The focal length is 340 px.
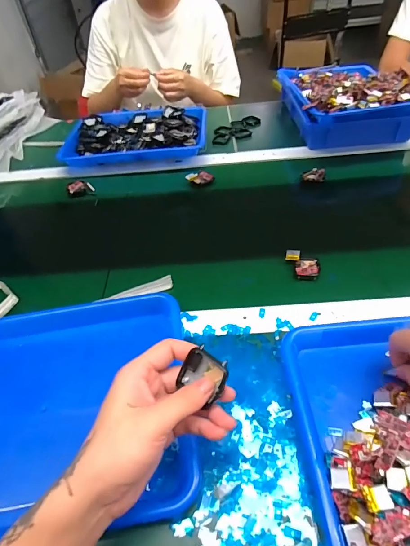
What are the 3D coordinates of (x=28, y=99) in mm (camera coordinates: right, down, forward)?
(-479, -474, 912)

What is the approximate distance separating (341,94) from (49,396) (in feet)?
2.354

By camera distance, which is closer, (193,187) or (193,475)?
(193,475)

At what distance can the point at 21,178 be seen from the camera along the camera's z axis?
764 mm

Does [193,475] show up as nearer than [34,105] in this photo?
Yes

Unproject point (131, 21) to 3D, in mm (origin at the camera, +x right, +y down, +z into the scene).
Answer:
(-204, -696, 926)

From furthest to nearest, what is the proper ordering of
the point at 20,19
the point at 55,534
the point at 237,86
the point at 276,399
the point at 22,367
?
the point at 20,19 > the point at 237,86 > the point at 22,367 > the point at 276,399 > the point at 55,534

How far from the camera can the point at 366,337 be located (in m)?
0.386

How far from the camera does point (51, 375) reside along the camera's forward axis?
449 mm

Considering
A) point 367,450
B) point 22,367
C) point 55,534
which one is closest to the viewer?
point 55,534

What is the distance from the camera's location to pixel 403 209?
3.949 ft

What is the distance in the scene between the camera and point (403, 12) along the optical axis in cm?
88.4

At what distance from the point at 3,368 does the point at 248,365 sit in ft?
1.033

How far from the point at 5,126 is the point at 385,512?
100.9cm

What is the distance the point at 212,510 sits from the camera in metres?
0.310

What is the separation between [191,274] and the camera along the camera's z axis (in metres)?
0.525

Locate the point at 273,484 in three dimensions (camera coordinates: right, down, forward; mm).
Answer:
(65, 201, 319)

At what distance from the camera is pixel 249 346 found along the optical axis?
419mm

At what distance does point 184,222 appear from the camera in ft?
2.353

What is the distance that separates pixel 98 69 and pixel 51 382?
925 mm

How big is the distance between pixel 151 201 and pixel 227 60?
59.7 cm

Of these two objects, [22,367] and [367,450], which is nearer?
[367,450]

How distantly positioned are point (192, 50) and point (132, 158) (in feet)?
1.470
